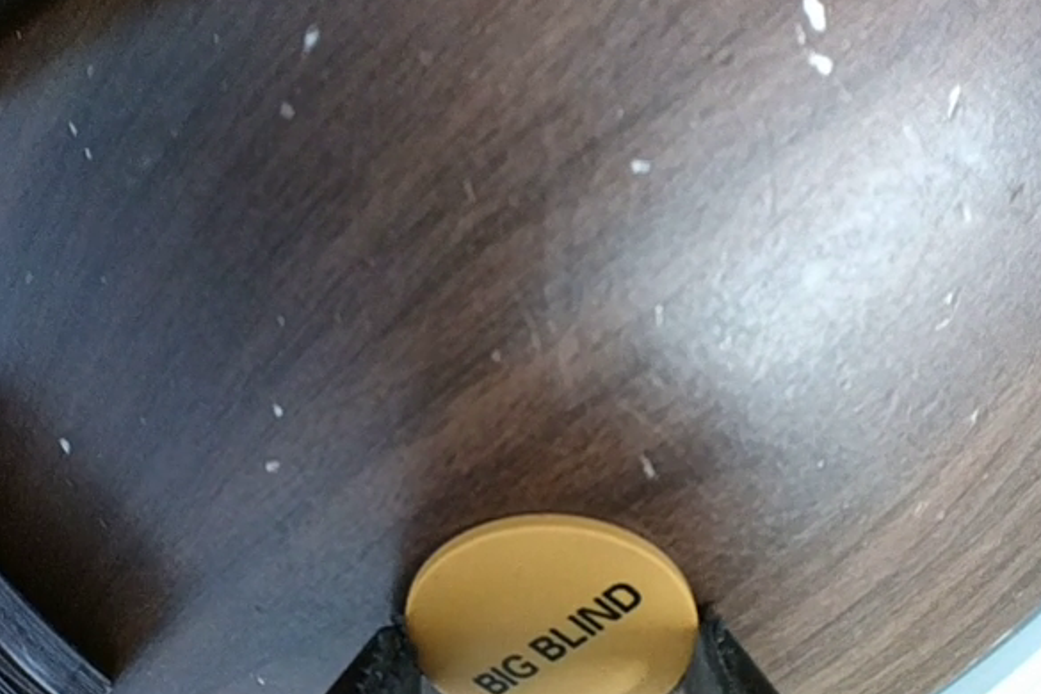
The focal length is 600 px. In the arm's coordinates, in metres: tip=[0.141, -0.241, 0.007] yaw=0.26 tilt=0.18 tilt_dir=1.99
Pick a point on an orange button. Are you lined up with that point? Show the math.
Orange button: at (552, 625)
Where the gripper would land: (552, 655)
Gap right in the picture ≈ 0.001 m
Gap up in the picture ≈ 0.011 m
Picture right, in the arm's axes = (cos(yaw), sin(yaw)) = (cos(0.26), sin(0.26)) = (0.966, 0.257)
Picture up, in the arm's axes = (-sin(yaw), cos(yaw)) = (-0.257, 0.966)
Move = gap right · picture right + gap up · picture up = 0.001 · (0.966, 0.257) + 0.011 · (-0.257, 0.966) = (-0.002, 0.011) m
Target = tip + move = (0.141, -0.241) + (-0.002, 0.011) = (0.139, -0.230) m
Distance to move = √((-0.002)² + 0.011²) = 0.011 m
Lined up (within 0.02 m)? 0.011 < 0.02, so yes
